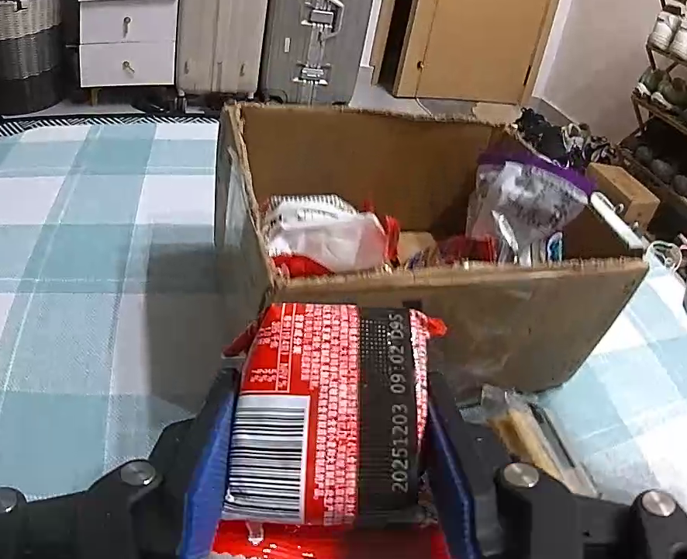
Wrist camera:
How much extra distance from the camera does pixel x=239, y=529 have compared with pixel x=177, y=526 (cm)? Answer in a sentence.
Pixel x=239, y=529 sits 2.8 centimetres further back.
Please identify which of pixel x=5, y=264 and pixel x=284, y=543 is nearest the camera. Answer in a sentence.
Pixel x=284, y=543 is closest.
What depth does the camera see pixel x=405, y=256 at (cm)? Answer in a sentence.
It's about 44.1 centimetres away.
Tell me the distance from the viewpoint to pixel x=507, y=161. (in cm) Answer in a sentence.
Its depth is about 32.4 centimetres.
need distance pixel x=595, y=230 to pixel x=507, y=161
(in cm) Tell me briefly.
Roughly 8.3 centimetres in a straight line.
